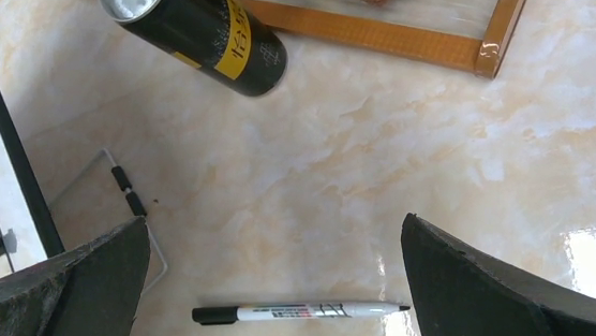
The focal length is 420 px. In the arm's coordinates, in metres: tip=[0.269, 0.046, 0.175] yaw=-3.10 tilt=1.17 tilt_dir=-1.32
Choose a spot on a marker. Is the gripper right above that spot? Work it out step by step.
Marker: pixel (228, 315)
Where the gripper would land: (382, 249)
Offset right in the image ≈ -0.120 m
Offset up in the image ≈ -0.048 m
Image right, in the arm's axes = (cos(yaw), sin(yaw)) = (cos(-3.10), sin(-3.10)) = (-0.999, -0.042)
Image up, in the arm's axes = (-sin(yaw), cos(yaw)) = (0.042, -0.999)
Move = offset right · image right + offset up · image up = -0.120 · (-0.999, -0.042) + (-0.048) · (0.042, -0.999) = (0.118, 0.053) m
Goal = tip + move = (0.269, 0.046) + (0.118, 0.053) = (0.387, 0.099) m
Length of the move = √(0.118² + 0.053²) = 0.129 m
Lined up (within 0.02 m)? 0.129 ≥ 0.02, so no
